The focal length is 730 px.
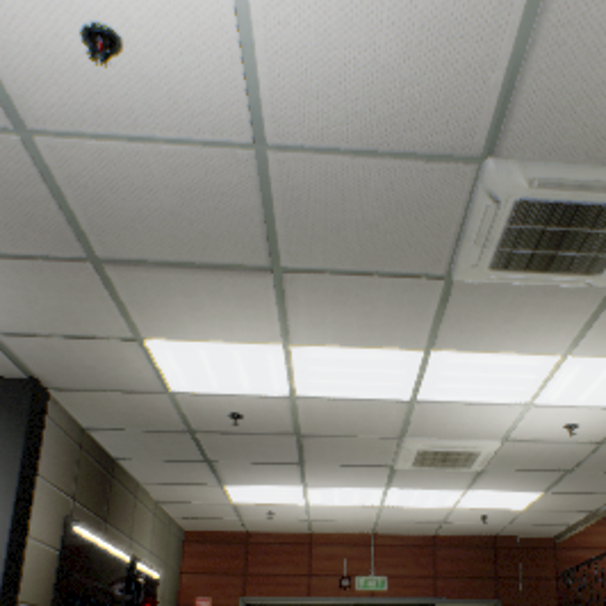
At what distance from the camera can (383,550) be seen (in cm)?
1113

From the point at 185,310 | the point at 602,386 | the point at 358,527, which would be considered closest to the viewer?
the point at 185,310

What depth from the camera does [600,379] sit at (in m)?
5.42

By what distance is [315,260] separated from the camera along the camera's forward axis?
166 inches

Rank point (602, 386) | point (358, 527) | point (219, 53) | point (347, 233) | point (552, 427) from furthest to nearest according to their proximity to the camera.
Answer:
1. point (358, 527)
2. point (552, 427)
3. point (602, 386)
4. point (347, 233)
5. point (219, 53)

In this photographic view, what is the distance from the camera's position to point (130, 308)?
4.87 metres

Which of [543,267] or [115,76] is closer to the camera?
[115,76]

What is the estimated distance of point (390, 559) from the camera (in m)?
11.1

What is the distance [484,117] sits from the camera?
317 cm

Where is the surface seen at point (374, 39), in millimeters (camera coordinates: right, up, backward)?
(287, 921, -2896)

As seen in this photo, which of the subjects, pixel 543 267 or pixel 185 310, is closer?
pixel 543 267

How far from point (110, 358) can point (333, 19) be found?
11.3 ft

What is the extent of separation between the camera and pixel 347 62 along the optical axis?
300 cm

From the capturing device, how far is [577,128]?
10.4ft

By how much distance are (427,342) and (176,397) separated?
228 cm

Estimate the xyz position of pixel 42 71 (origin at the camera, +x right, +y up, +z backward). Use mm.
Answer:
(-967, 834, -3192)

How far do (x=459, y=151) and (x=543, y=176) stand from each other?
411 millimetres

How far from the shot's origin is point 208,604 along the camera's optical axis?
10.8m

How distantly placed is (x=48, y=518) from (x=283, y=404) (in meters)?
2.17

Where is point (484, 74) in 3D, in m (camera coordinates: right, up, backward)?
(0.72, 0.85, -2.98)

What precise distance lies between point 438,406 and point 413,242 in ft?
8.17

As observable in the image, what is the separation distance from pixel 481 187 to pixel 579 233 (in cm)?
63

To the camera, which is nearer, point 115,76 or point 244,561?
point 115,76
